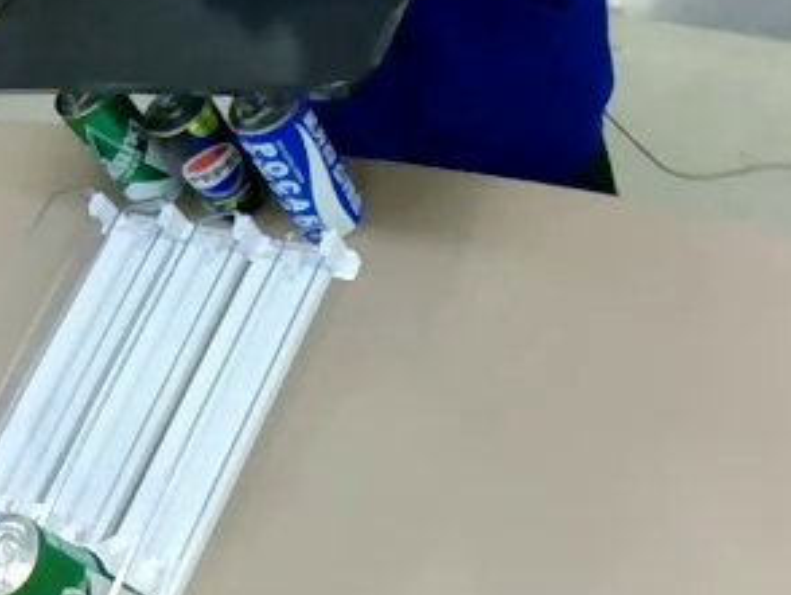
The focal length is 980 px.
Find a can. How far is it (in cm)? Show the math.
Pixel: (278, 130)
Opposite edges: (268, 179), (328, 144)
Span in pixels = sqrt((328 - 268)**2 + (179 - 144)**2) = 69 px
True span ~ 4.8 cm
Depth = focal length * true span / span in pixels = 980 * 4.8 / 69 = 68.2 cm
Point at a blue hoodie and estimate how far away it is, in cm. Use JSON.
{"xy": [493, 79], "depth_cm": 80.3}
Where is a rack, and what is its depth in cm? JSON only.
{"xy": [117, 426], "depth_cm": 71.2}
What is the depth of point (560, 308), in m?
0.622
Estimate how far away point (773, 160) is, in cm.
157.0
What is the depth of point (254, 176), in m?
0.737
